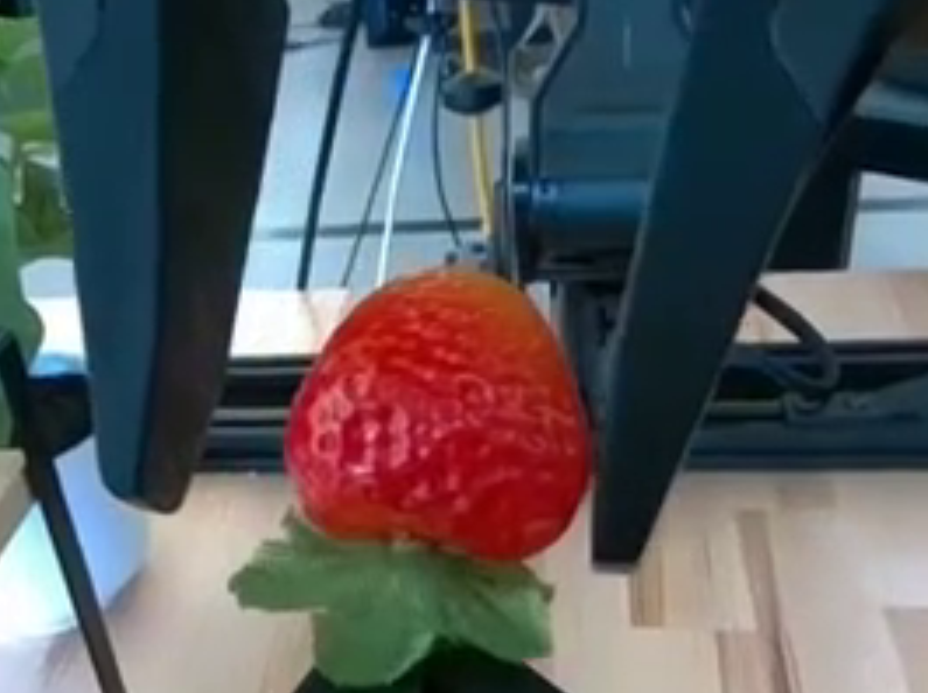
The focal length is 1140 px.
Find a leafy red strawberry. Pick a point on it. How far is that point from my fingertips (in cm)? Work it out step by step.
Where the fingertips would meet: pixel (412, 656), depth ≈ 11.0 cm
Leafy red strawberry: pixel (442, 446), depth ≈ 9.4 cm
Forward = object depth − fingertip depth = 9.4 − 11.0 = -1.6 cm
Right of the fingertips ≈ 0.1 cm
Down from the fingertips ≈ -2.0 cm
Total distance = √(forward² + right² + down²) = √((-1.6)² + 0.1² + (-2.0)²) = 2.6 cm
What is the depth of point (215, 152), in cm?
11.4
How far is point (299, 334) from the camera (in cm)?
60.8
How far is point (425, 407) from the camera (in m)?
0.094
